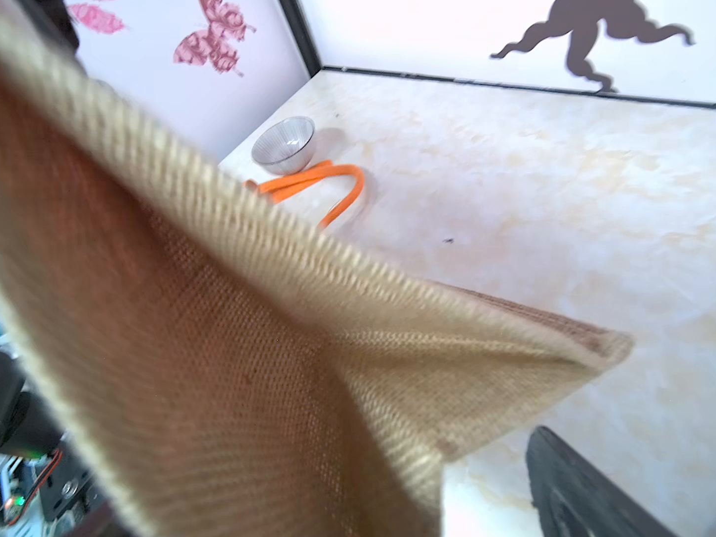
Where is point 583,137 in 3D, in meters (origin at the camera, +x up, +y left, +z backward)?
(0.162, -0.297, -0.430)

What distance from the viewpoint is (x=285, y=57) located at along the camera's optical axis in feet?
2.605

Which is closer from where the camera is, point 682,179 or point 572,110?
point 682,179

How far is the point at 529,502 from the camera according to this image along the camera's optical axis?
0.253 metres

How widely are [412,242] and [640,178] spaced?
265 mm

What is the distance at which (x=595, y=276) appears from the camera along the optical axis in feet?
1.076

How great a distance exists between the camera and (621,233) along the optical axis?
343 millimetres

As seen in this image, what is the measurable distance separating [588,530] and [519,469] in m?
0.229

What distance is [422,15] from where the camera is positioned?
0.582 meters

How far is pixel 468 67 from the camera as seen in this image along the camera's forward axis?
0.592 metres

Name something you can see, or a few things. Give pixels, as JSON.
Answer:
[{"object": "clear glass bowl", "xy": [284, 142]}]

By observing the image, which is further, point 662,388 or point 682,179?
point 682,179

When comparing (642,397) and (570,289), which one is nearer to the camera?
(642,397)

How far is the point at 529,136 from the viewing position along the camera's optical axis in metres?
0.464

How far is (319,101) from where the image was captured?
0.727 meters

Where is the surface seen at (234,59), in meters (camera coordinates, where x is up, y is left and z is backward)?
(0.423, 0.266, -0.718)

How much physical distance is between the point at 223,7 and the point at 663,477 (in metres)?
0.909

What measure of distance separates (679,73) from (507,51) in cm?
22.7
